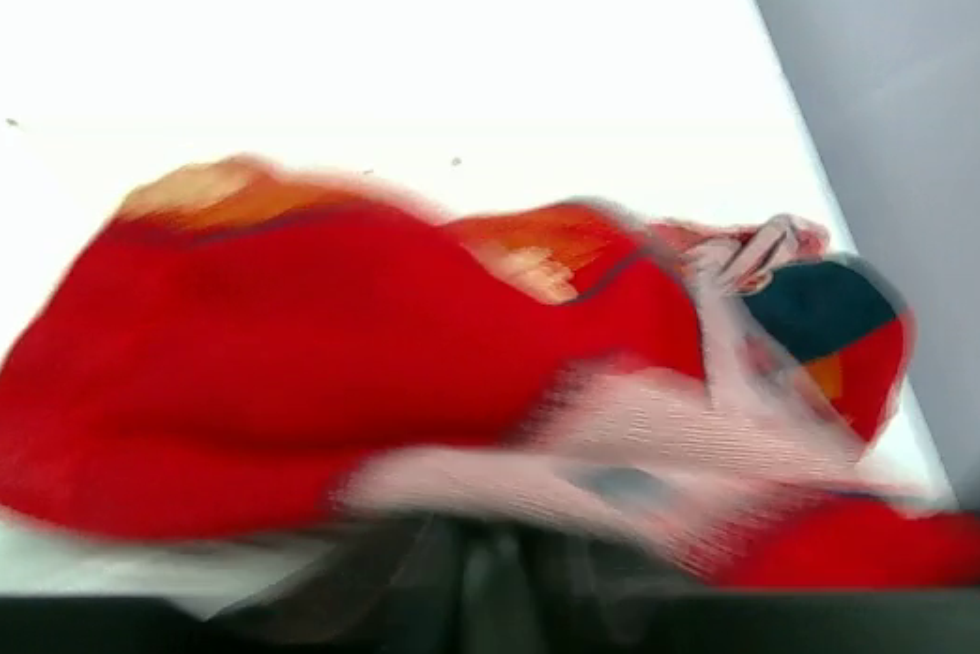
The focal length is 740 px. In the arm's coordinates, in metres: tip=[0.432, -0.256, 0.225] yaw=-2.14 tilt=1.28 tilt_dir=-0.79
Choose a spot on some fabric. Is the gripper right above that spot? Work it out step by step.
Fabric: pixel (273, 350)
Where the gripper would land: (513, 479)
Gap right in the image ≈ -0.049 m
Gap up in the image ≈ 0.017 m
Image right, in the arm's axes = (cos(yaw), sin(yaw)) = (cos(-2.14), sin(-2.14)) = (-0.539, -0.842)
Image up, in the arm's axes = (-sin(yaw), cos(yaw)) = (0.842, -0.539)
Move = gap right × image right + gap up × image up = -0.049 × (-0.539, -0.842) + 0.017 × (0.842, -0.539) = (0.041, 0.032) m
New position = tip + move = (0.432, -0.256) + (0.041, 0.032) = (0.473, -0.224) m
Distance to move = √(0.041² + 0.032²) = 0.052 m
Lined up (within 0.02 m)? 0.052 ≥ 0.02, so no
